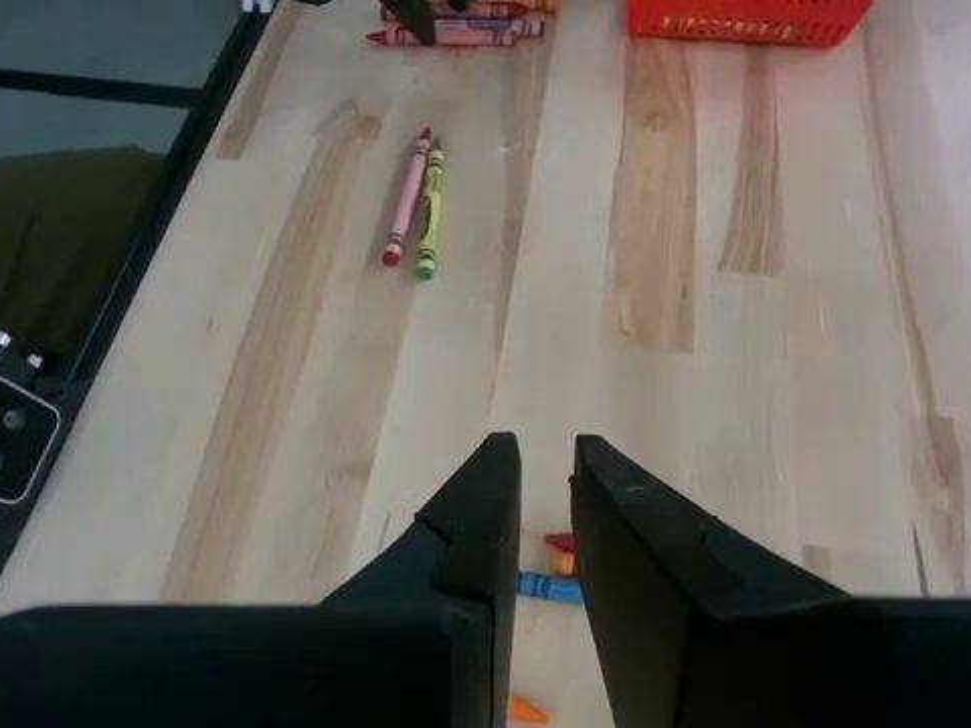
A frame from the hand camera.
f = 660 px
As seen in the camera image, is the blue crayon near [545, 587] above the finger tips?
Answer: No.
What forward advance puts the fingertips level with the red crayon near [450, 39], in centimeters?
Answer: 35.4 cm.
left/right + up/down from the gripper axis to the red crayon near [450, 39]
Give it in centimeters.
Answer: Move 3.8 cm left and 9.8 cm up.
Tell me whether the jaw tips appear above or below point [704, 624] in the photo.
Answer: The jaw tips appear above point [704, 624] in the photo.
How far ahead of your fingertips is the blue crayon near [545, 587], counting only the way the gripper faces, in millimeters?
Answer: Still 107 mm.
